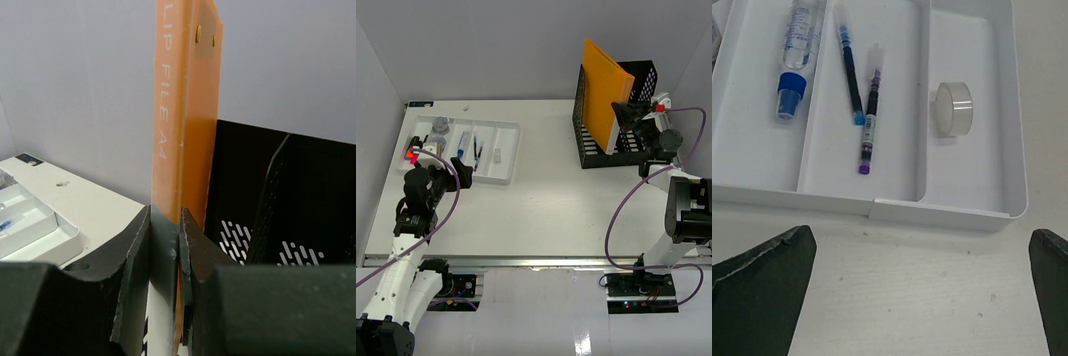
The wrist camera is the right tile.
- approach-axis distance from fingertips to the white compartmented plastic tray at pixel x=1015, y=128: 21.5 centimetres
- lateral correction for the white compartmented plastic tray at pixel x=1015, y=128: Right
